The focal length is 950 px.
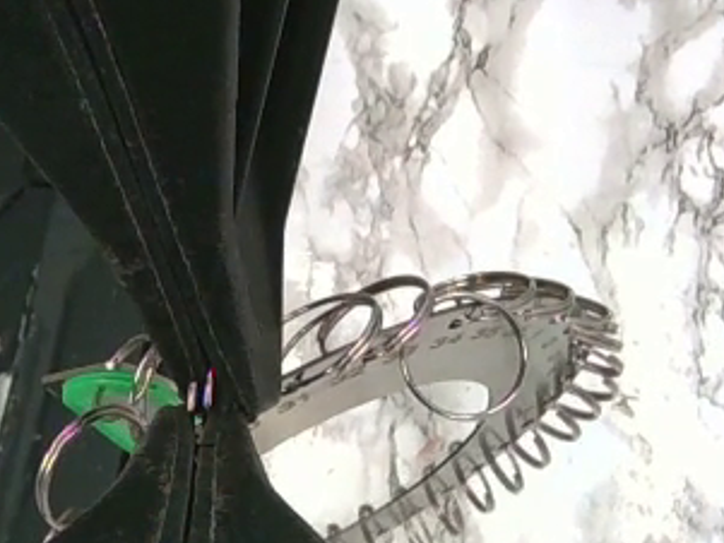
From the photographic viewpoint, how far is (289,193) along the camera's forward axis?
0.151m

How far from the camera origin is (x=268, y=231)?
14.7 cm

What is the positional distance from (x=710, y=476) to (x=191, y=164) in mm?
301

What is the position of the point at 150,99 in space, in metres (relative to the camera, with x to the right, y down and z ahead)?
(-0.024, -0.019, 0.105)

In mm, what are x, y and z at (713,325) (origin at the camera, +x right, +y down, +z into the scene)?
(135, 21, 385)

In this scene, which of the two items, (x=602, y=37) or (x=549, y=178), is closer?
(x=549, y=178)

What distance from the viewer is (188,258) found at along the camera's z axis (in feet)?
0.403

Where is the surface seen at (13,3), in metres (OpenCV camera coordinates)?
(-0.036, -0.028, 0.095)

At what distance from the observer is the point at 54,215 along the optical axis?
17.84 inches

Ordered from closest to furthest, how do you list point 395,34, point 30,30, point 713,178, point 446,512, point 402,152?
point 30,30 → point 446,512 → point 713,178 → point 402,152 → point 395,34

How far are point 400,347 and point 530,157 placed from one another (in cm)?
28.8

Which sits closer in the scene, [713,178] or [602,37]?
[713,178]

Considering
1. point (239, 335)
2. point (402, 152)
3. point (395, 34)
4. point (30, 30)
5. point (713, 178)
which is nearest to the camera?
point (30, 30)

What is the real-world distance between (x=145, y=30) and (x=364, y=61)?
1.239 ft

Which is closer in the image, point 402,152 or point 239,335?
point 239,335

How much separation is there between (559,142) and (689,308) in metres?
0.093

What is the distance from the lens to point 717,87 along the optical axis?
0.431 m

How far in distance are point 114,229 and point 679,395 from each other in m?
0.302

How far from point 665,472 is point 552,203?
12.2cm

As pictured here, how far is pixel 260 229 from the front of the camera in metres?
0.143

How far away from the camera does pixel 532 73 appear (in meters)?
0.449

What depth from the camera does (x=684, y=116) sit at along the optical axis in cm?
42.7

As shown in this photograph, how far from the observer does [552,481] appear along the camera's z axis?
367 mm
